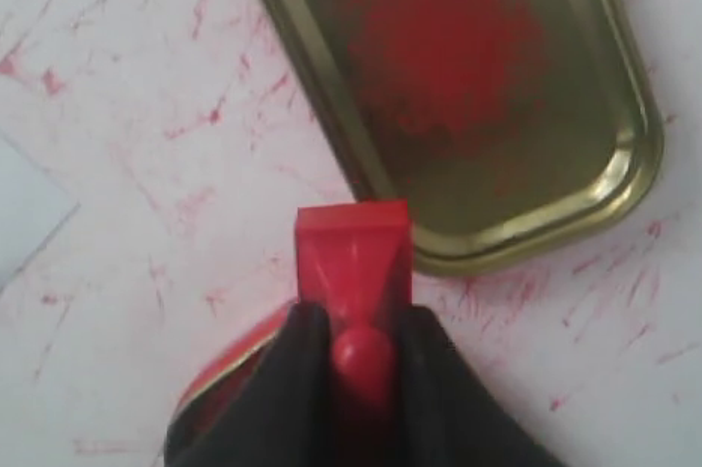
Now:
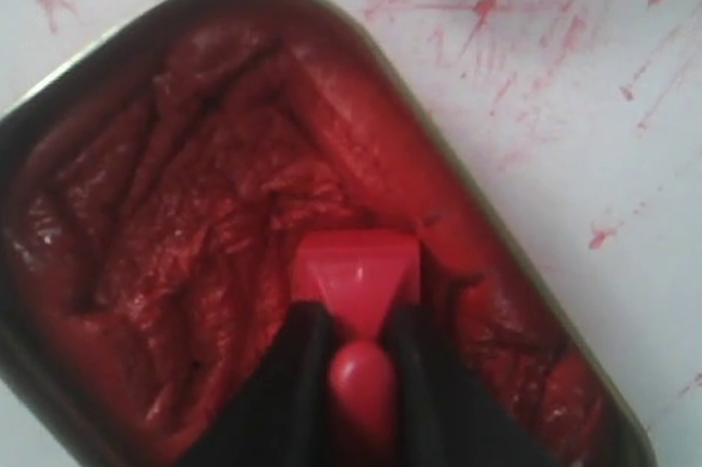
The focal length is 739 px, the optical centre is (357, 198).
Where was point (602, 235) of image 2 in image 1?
[557, 402]
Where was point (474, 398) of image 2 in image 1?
on the gripper
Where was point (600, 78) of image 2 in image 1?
[547, 315]
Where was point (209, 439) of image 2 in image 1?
on the gripper
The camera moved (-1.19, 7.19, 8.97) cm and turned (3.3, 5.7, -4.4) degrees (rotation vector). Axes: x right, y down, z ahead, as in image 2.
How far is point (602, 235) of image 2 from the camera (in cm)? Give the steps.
In image 1: (557, 402)
Lens distortion: small
Corrected for the turn = (557, 402) rotated by (-3.3, -5.7, 4.4) degrees = (465, 456)
Disparity in y = 456 - 235 = 221 px
Pixels from centre = 456 - 198 = 258 px
Depth = (focal length * move down - pixels from centre * move ahead) / disparity = (739 * 7.19 - 258 * 8.97) / 221 = (5313.41 - 2314.26) / 221 = 2999.15 / 221 = 13.6 cm
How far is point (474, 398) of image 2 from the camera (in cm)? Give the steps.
In image 1: it moves with the camera, so can't triangulate
Depth by eye ≈ 8.9 cm
